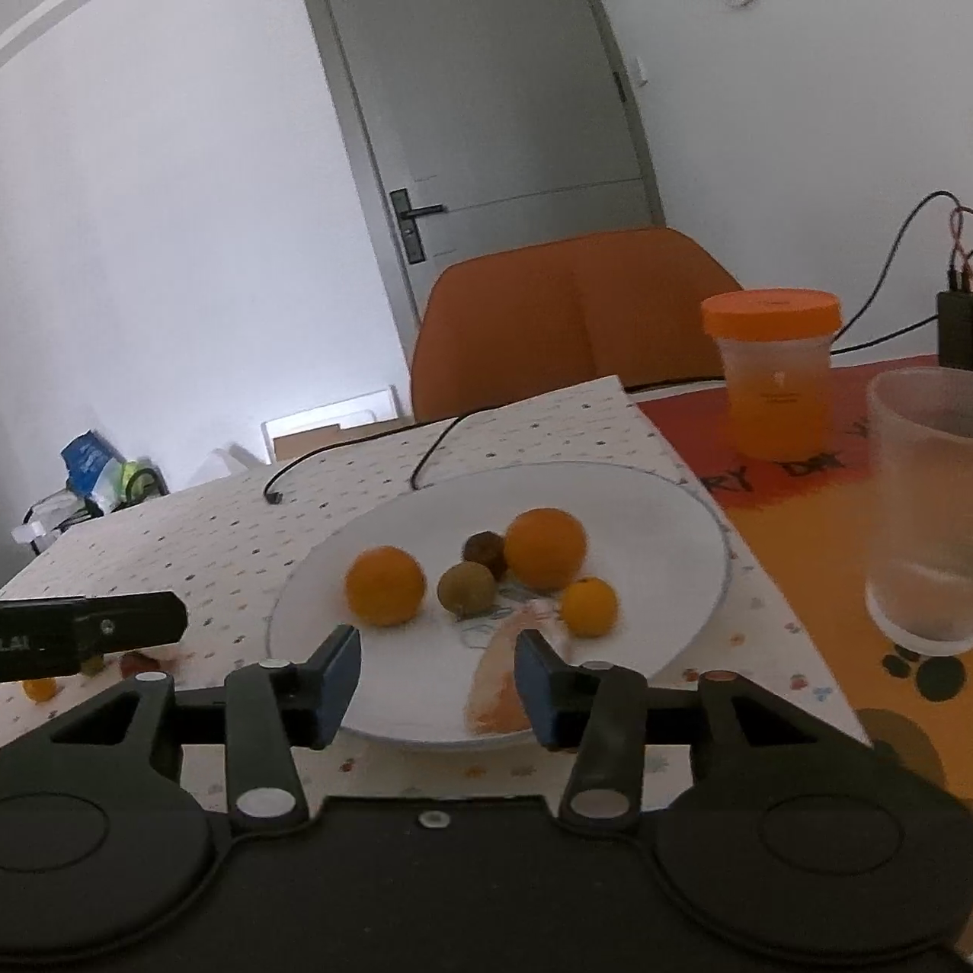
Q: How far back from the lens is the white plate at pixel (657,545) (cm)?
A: around 25.3 cm
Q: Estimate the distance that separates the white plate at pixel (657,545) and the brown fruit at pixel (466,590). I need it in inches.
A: around 3.6 in
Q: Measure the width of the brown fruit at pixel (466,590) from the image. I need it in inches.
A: around 1.1 in
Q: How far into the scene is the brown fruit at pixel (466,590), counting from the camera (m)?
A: around 0.264 m
